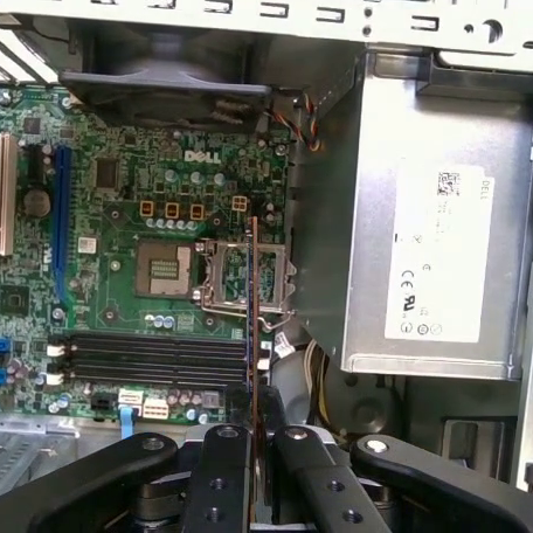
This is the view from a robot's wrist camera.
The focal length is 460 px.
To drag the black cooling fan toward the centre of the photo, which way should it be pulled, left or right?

right

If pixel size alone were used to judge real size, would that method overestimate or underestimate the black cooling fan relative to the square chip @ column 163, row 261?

overestimate

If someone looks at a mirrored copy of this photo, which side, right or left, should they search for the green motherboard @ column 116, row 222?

right

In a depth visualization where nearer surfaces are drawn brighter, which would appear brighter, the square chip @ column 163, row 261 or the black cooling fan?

the black cooling fan

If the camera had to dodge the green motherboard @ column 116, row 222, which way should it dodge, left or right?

right

